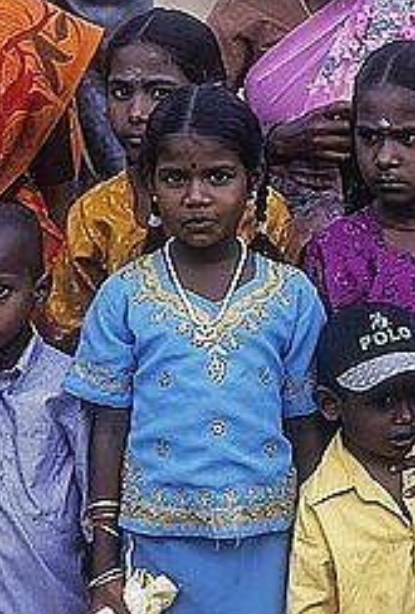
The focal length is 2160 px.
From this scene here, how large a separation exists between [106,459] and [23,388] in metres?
0.21

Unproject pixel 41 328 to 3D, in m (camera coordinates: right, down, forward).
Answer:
(-0.29, 0.04, 3.82)

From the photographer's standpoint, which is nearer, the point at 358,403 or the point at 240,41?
the point at 358,403

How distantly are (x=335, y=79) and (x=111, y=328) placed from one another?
0.66 m

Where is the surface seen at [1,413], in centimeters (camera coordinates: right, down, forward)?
(-34, 17, 353)

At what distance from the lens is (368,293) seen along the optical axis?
3.51 metres

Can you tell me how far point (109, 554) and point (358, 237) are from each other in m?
0.65

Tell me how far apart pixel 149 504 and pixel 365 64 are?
0.81 m

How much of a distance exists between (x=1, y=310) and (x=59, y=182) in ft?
1.62

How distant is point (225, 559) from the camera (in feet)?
11.1

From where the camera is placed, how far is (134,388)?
342 centimetres

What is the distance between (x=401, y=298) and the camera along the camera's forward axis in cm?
349

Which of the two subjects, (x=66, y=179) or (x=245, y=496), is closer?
(x=245, y=496)

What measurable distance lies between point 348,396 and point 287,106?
0.67 meters

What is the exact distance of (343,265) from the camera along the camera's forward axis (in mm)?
3526

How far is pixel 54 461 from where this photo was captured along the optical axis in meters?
3.54

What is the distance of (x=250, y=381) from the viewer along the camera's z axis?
3.36 metres

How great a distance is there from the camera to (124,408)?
3.43m

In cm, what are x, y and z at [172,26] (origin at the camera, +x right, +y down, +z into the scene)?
(-6, -48, 367)

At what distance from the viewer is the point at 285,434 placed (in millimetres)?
3444
